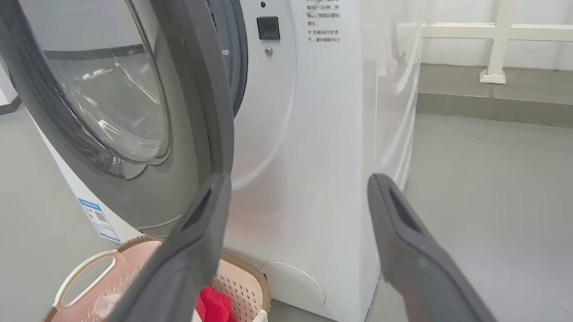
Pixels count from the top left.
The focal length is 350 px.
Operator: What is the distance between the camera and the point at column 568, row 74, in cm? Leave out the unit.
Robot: 115
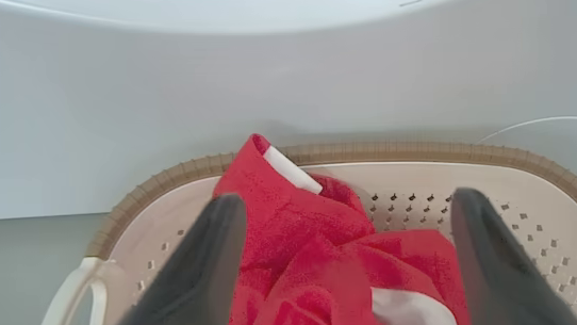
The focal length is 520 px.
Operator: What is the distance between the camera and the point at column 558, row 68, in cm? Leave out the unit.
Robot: 28
